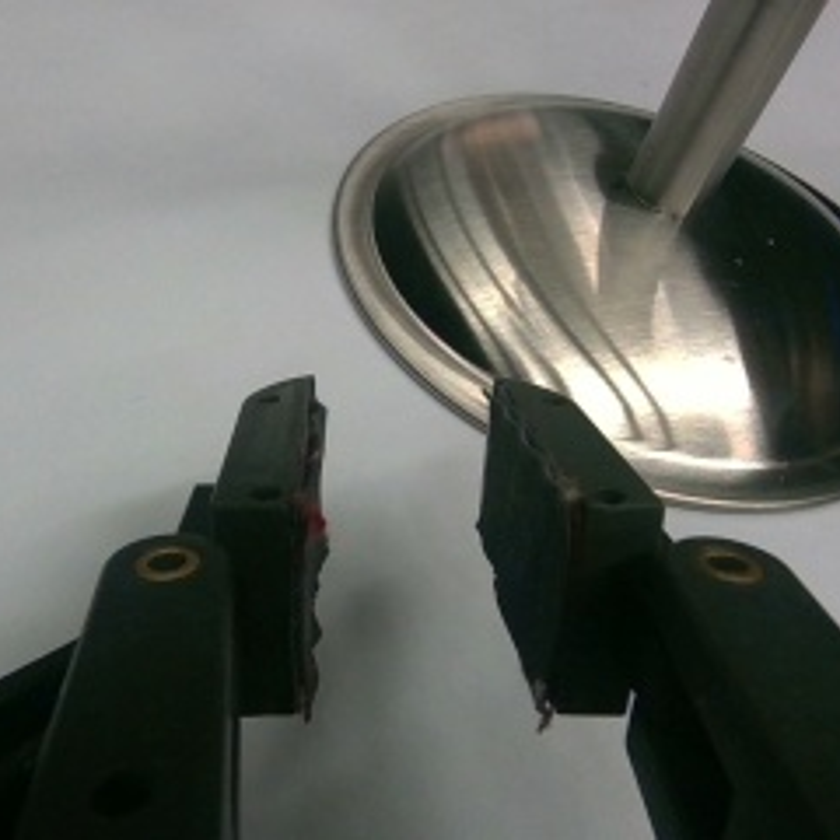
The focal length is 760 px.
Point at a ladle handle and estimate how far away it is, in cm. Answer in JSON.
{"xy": [670, 162], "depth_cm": 16.9}
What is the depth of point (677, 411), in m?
0.153
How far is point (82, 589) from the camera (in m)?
0.120
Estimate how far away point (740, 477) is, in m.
0.146
